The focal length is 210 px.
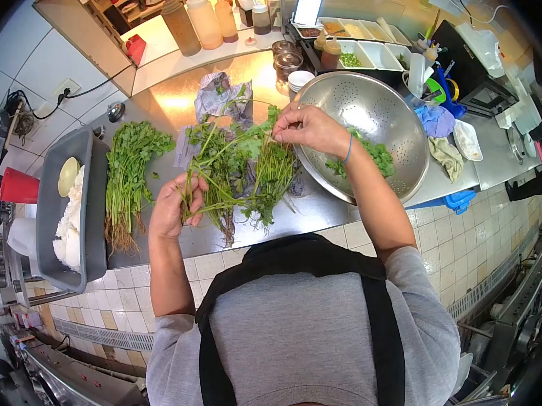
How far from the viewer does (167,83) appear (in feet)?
1.867

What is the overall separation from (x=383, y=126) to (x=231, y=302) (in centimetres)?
54.1

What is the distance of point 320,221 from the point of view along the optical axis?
1.589 ft

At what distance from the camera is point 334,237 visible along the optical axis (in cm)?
122.0

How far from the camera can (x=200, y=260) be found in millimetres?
1299

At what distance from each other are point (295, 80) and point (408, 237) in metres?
0.453

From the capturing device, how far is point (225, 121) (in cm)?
52.8

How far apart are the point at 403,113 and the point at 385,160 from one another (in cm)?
13.6

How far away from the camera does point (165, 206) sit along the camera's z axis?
0.930 ft

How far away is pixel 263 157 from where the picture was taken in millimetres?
493

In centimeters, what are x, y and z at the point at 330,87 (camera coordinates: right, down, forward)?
(14.6, -28.5, 43.9)

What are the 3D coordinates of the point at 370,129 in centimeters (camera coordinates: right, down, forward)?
(27.0, -20.0, 49.4)

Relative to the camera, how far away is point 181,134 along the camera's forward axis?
0.521 meters

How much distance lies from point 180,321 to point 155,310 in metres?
0.084

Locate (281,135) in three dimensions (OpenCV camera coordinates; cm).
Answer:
(1.6, -10.2, 30.1)

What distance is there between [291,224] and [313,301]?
0.930 feet

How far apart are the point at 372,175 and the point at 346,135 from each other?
0.222 ft

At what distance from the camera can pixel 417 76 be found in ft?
1.372
